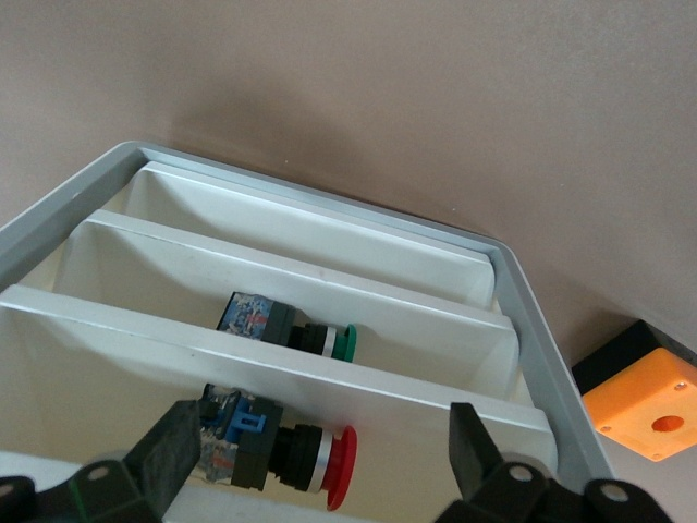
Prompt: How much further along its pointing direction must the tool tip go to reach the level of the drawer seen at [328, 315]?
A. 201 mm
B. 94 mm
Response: B

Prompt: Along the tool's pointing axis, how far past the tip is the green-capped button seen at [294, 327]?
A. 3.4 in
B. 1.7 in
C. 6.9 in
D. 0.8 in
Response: A

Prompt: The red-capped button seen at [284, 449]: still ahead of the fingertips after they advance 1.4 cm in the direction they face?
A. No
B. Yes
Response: B

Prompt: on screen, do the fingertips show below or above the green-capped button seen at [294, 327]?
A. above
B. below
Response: B

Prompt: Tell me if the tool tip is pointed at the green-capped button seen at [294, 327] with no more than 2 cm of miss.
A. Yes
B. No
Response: B

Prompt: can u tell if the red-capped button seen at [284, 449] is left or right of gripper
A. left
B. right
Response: A

